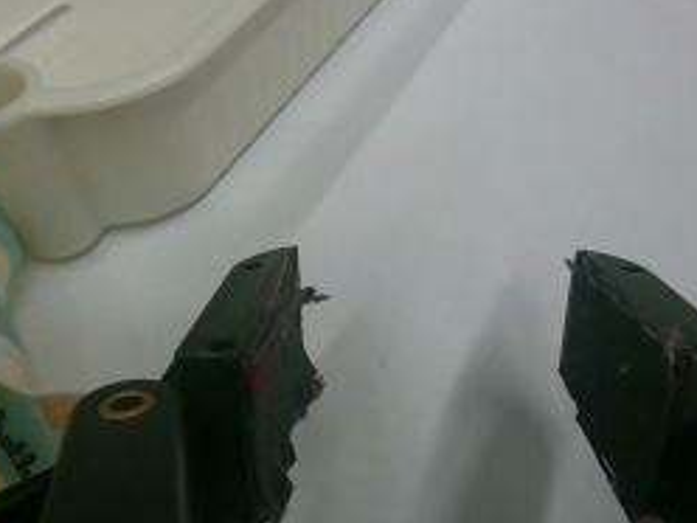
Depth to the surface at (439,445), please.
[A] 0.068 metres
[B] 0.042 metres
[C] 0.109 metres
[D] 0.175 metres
[C] 0.109 metres

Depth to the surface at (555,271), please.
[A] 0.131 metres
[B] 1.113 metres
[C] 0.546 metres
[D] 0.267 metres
[A] 0.131 metres

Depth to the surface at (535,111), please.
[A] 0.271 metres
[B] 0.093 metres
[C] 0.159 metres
[C] 0.159 metres

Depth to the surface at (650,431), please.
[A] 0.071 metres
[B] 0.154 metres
[A] 0.071 metres

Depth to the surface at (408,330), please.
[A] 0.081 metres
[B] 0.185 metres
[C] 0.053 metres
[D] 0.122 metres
[D] 0.122 metres

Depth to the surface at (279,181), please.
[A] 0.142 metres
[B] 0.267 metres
[A] 0.142 metres

